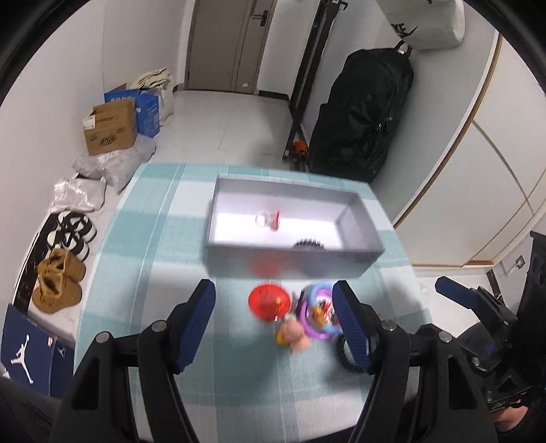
Estimate the camera's range to the surface at column 219, row 378. (in mm) 148 mm.
What's the camera depth reading for the surface at column 387, row 302? (in mm) 233 mm.
I want to know how far the surface at column 117, row 112 is from the camera. (in mm) 645 mm.
